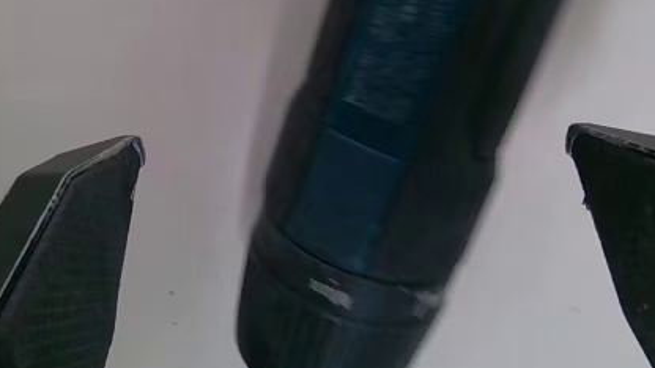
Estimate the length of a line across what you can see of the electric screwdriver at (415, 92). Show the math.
Real span ~ 3.3 cm
Endpoints: (315, 50), (504, 129)
Span in the image = sqrt((504 - 315)**2 + (129 - 50)**2) = 205 px
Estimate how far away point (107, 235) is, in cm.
8.7
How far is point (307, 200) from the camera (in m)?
0.106
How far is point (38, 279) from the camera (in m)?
0.066
